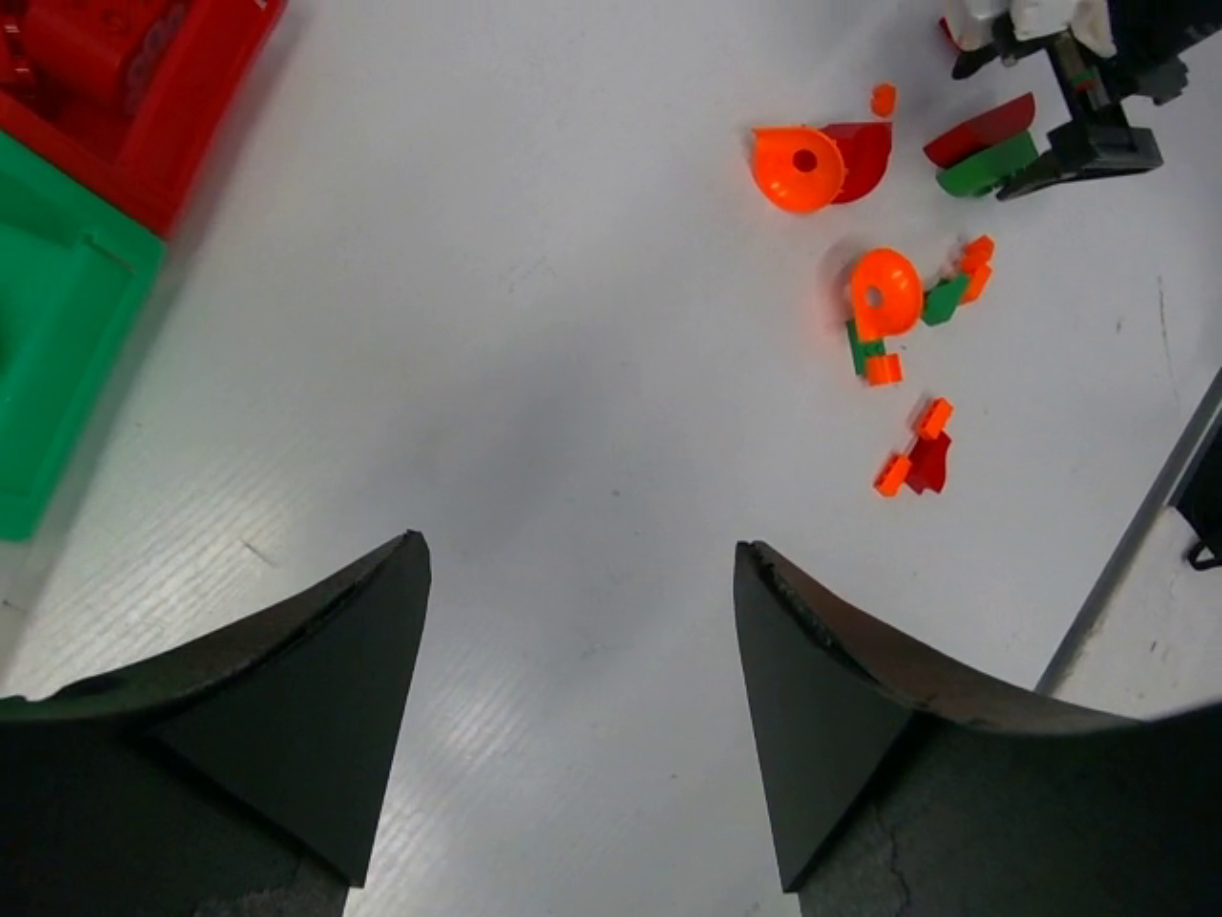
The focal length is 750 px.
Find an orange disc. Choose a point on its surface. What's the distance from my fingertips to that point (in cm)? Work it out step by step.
Where the fingertips would meet: pixel (578, 552), depth: about 14.9 cm
Orange disc: pixel (799, 163), depth: about 39.8 cm
Forward = object depth - fingertip depth = 39.8 - 14.9 = 24.9 cm
Right of the fingertips: about 10.8 cm
Down from the fingertips: about -17.8 cm
Distance = sqrt(forward^2 + right^2 + down^2) = sqrt(24.9^2 + 10.8^2 + (-17.8)^2) = 32.5 cm
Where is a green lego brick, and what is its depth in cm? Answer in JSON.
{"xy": [969, 180], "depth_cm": 43.8}
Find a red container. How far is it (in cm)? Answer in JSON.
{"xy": [138, 77], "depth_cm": 28.0}
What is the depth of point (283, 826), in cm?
8.5
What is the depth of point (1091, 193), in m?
0.497
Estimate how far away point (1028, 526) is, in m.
0.458
